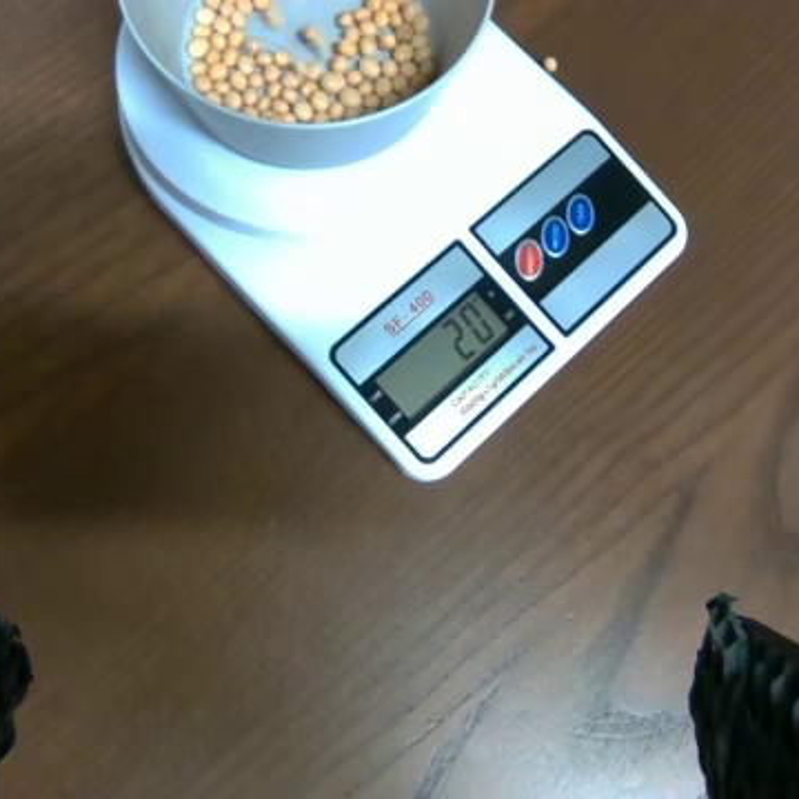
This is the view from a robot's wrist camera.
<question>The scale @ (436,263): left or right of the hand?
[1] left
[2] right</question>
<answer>[2]</answer>
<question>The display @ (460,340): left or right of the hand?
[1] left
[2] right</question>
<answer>[2]</answer>
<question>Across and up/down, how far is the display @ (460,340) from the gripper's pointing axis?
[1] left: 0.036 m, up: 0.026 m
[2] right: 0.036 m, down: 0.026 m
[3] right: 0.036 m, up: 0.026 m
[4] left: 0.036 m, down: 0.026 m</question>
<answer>[2]</answer>
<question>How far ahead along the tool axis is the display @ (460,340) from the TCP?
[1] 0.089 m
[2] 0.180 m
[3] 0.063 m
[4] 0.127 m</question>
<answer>[2]</answer>
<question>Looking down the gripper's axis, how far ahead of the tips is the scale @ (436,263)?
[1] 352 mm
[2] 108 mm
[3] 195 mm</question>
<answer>[3]</answer>
